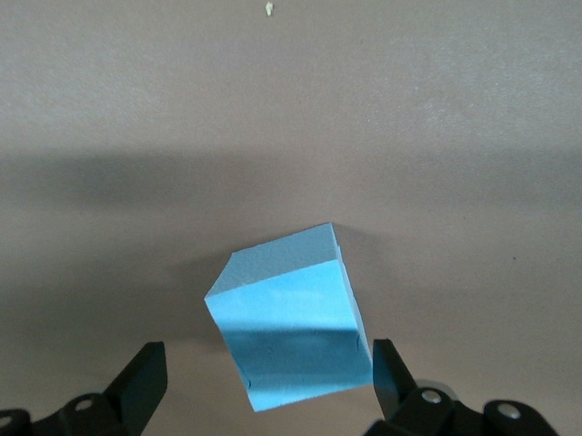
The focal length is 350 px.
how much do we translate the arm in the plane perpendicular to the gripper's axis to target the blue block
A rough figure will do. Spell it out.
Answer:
right by one centimetre / up by three centimetres
